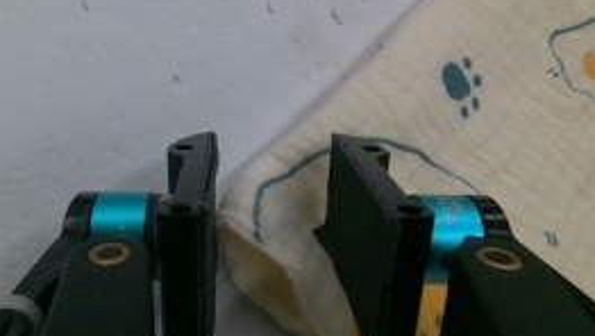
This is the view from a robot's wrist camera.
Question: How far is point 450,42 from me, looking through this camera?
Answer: 159 millimeters, roughly.

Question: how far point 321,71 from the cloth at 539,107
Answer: Around 71 millimeters, point to point.

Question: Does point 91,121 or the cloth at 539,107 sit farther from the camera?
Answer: The cloth at 539,107, by depth.

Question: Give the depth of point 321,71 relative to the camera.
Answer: Close to 139 millimeters.

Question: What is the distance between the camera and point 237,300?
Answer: Approximately 97 millimeters.

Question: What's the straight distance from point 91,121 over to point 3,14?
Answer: It's about 37 millimeters.

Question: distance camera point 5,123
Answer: It's roughly 102 millimeters from the lens.

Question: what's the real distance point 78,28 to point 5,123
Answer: Looks like 32 millimeters.

